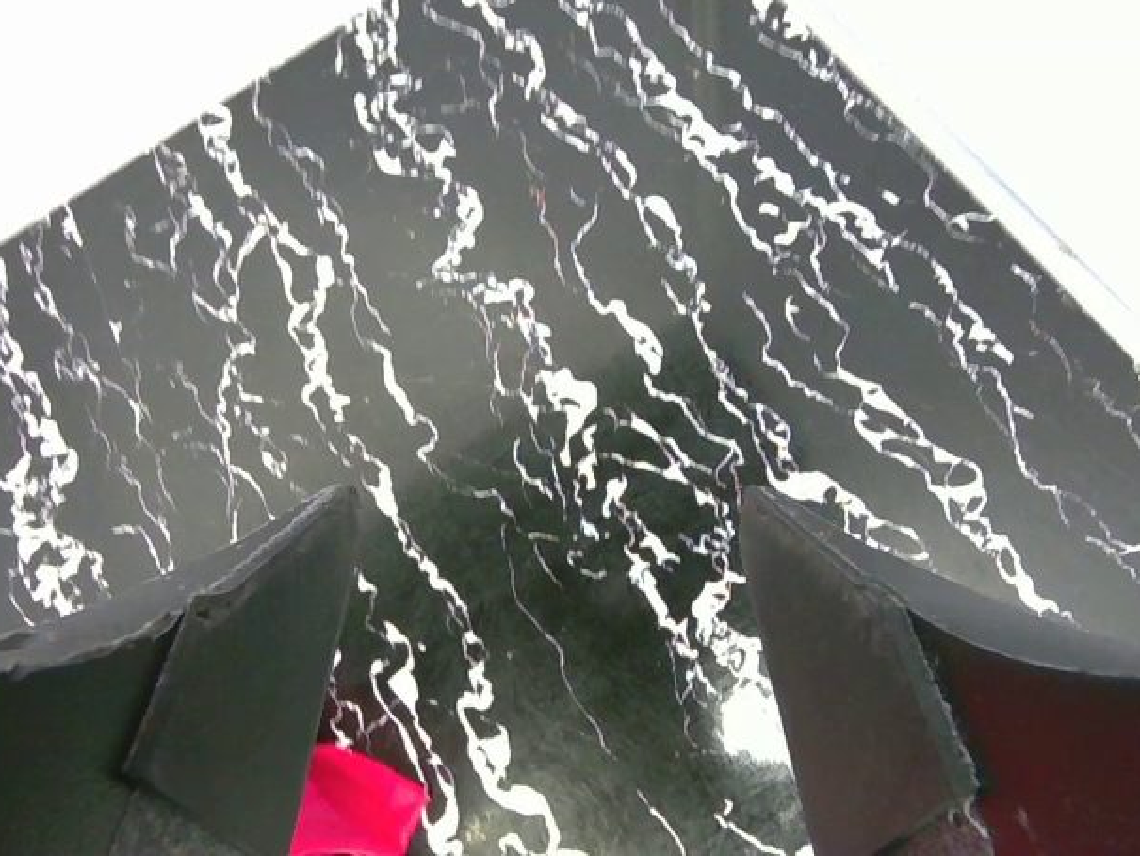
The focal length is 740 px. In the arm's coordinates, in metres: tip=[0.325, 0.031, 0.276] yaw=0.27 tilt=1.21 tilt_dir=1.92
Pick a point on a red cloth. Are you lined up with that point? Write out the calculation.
Red cloth: at (360, 809)
Going straight down, the gripper lands at: (662, 604)
Gap right in the image ≈ -0.161 m
Gap up in the image ≈ -0.101 m
Image right, in the arm's axes = (cos(yaw), sin(yaw)) = (cos(0.27), sin(0.27)) = (0.964, 0.267)
Image up, in the arm's axes = (-sin(yaw), cos(yaw)) = (-0.267, 0.964)
Move = gap right × image right + gap up × image up = -0.161 × (0.964, 0.267) + (-0.101) × (-0.267, 0.964) = (-0.128, -0.140) m
Target = tip + move = (0.325, 0.031) + (-0.128, -0.140) = (0.197, -0.109) m
Length of the move = √((-0.128)² + (-0.140)²) = 0.190 m
Lined up (within 0.02 m)? 0.190 ≥ 0.02, so no
